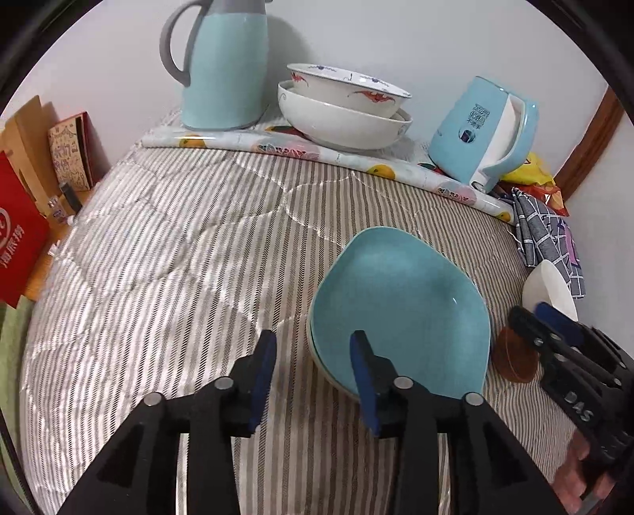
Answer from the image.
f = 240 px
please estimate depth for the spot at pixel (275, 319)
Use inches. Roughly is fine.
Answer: I'd estimate 7 in.
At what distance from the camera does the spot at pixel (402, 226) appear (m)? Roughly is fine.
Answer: About 0.25 m from the camera.
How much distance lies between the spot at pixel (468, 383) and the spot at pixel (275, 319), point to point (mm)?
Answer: Looks like 153 mm.
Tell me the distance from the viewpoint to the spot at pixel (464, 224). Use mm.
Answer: Maybe 287 mm.
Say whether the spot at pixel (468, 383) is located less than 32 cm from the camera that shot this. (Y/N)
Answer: Y
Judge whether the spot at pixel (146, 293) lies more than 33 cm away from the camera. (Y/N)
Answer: N
